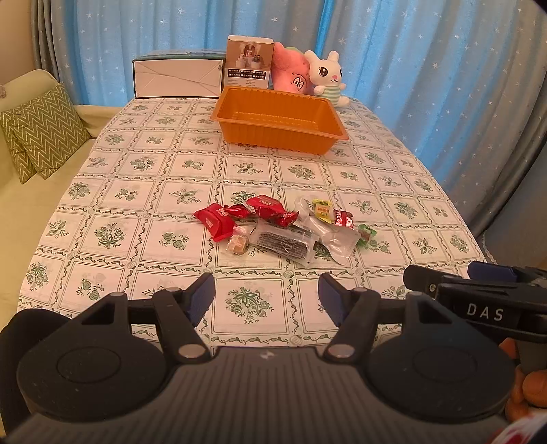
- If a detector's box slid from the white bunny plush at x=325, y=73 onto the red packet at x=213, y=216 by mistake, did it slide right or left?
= left
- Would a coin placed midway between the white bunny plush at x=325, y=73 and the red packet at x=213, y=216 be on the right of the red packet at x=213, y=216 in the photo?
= yes
